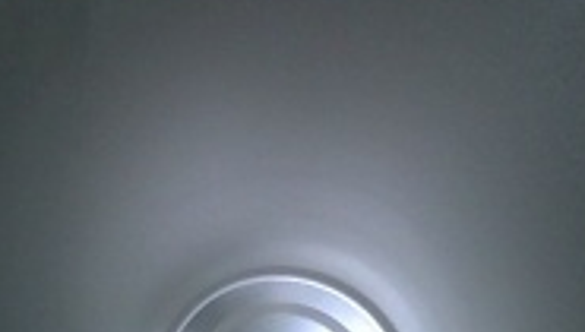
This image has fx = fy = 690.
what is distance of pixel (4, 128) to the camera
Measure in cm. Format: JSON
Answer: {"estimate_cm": 7.0}
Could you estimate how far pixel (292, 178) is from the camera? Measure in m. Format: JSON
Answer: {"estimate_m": 0.129}
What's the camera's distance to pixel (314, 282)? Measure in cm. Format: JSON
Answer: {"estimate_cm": 15.4}
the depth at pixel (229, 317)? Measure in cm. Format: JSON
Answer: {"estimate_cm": 15.2}
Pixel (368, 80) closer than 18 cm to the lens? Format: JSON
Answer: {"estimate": true}
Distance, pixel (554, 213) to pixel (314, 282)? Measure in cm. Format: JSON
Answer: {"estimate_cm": 7.5}
